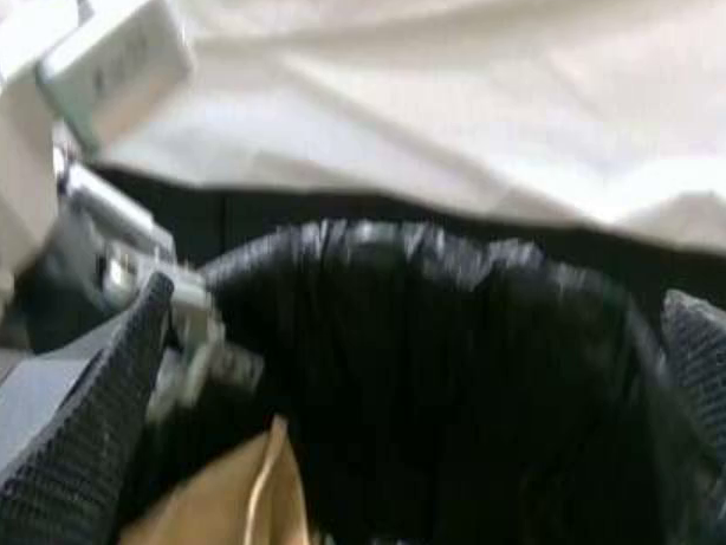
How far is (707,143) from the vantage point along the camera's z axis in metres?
0.42

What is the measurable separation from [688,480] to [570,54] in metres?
0.29

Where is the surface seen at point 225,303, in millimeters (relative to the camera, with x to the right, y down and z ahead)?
(-53, 9, 223)

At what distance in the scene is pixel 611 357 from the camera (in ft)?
0.61

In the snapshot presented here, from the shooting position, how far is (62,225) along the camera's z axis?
0.541 ft

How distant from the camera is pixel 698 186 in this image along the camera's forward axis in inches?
16.58

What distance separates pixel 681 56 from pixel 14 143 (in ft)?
1.40

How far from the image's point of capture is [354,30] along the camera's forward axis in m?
0.40

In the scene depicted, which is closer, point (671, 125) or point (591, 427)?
point (591, 427)

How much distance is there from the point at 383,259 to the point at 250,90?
23.5 cm

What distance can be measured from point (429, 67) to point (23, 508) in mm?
370

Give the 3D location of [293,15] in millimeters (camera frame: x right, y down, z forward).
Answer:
(-46, -127, 391)

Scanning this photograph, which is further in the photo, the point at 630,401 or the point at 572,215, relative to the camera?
the point at 572,215

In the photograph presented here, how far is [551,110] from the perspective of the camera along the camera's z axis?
41.8cm

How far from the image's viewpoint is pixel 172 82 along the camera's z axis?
169 mm

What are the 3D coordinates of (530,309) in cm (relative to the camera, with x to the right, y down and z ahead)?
(5.8, 1.0, 19.6)

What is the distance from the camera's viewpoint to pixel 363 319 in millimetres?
220

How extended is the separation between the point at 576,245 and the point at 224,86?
0.28 meters

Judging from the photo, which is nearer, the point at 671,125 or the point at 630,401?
the point at 630,401

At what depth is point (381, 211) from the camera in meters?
0.45

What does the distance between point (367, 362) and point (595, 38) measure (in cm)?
28.8
